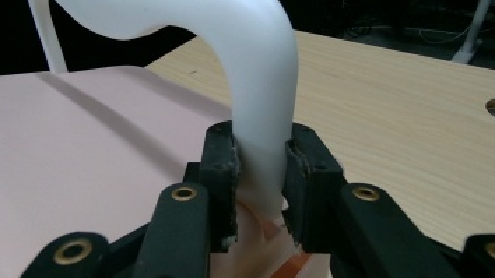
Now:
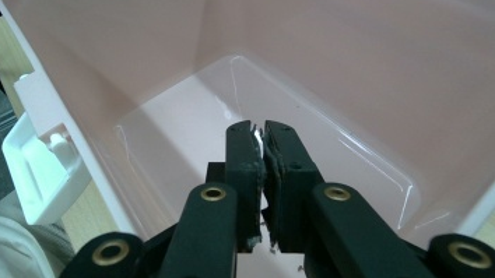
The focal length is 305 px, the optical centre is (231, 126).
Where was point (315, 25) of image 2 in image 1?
hidden
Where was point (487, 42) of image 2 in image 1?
hidden
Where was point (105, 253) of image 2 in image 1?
on the gripper
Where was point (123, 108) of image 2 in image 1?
hidden
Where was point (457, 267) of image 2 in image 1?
on the gripper
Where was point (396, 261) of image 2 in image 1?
on the gripper
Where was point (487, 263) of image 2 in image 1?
on the gripper
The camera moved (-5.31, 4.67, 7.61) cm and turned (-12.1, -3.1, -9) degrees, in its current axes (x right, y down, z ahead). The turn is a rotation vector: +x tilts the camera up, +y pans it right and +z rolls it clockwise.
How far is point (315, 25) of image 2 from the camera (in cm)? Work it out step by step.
In image 1: hidden, so can't triangulate
Depth ~ 20.2 cm
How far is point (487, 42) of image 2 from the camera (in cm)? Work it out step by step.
In image 1: hidden, so can't triangulate
Depth ~ 12.5 cm
